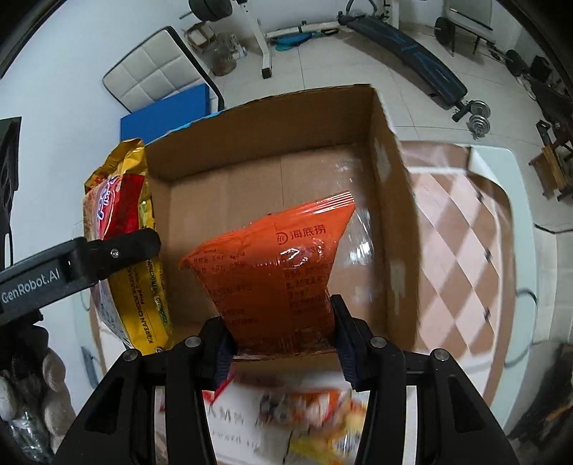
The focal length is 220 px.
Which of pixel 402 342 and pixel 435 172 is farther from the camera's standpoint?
pixel 435 172

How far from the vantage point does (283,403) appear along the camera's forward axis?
22.4 cm

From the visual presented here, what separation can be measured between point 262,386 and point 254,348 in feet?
0.64

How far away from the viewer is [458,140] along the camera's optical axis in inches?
32.32

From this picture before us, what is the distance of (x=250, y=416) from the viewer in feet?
0.76

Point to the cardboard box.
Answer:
(390, 200)

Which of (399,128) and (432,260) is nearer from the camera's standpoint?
(432,260)

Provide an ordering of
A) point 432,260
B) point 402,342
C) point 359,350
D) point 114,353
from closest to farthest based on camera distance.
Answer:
point 359,350
point 402,342
point 432,260
point 114,353

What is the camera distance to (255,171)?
0.914ft

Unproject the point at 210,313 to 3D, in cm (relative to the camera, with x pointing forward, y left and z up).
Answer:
(28.4, 10.3, -9.9)

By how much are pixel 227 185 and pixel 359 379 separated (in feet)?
0.91

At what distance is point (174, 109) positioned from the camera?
0.62 m

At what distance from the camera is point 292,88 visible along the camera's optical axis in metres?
1.12

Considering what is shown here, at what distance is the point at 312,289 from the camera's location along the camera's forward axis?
79 mm

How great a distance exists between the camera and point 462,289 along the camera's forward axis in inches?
9.10

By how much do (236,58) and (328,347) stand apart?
201.0cm

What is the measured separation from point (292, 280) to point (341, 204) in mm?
33

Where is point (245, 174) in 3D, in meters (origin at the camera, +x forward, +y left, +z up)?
(0.281, 0.052, 0.091)
